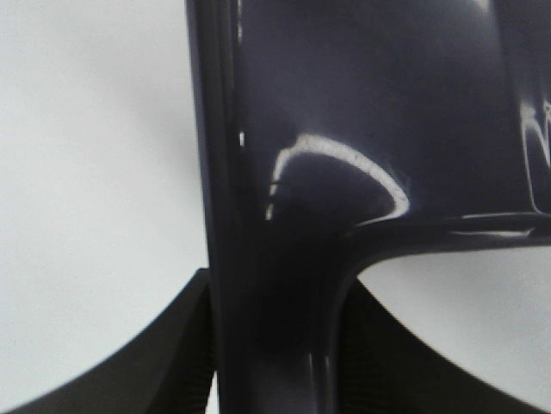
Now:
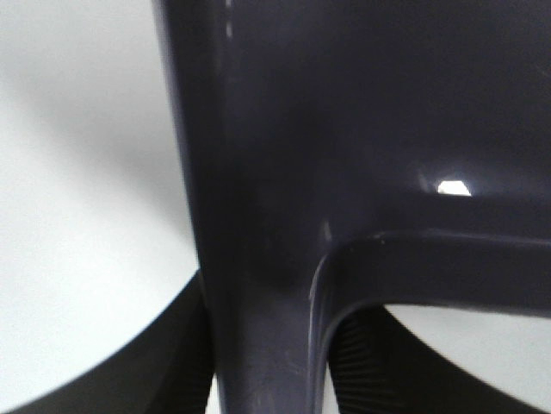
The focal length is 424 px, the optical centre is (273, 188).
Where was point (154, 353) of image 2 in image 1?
on the gripper
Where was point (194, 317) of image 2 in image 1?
on the gripper
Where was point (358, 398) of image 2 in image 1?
on the gripper
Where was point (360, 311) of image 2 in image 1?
on the gripper
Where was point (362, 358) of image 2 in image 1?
on the gripper
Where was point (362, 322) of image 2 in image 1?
on the gripper
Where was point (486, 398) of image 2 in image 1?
on the gripper
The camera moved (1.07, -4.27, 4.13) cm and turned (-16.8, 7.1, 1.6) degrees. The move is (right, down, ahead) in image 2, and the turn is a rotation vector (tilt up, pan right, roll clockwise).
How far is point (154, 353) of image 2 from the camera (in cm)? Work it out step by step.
Same point in image 1: it moves with the camera, so can't triangulate
Estimated depth ≈ 7.6 cm
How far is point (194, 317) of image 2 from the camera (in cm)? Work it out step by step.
Same point in image 1: it moves with the camera, so can't triangulate
Estimated depth ≈ 9.0 cm
